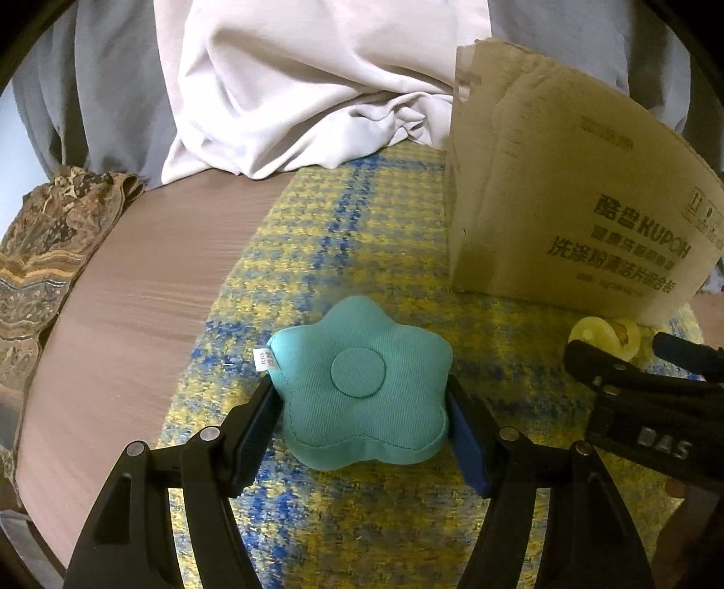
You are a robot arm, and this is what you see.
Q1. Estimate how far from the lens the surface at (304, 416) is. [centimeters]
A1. I'd estimate 9.2 centimeters.

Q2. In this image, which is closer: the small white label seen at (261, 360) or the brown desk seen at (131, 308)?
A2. The nearer one is the small white label.

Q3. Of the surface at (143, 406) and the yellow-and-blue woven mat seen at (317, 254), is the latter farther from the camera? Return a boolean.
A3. True

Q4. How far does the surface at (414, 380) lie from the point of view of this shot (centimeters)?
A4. 10.0 centimeters or so.

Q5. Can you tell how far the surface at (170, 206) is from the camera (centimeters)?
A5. Close to 29.8 centimeters.

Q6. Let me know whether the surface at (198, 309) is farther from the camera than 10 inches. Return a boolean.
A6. False

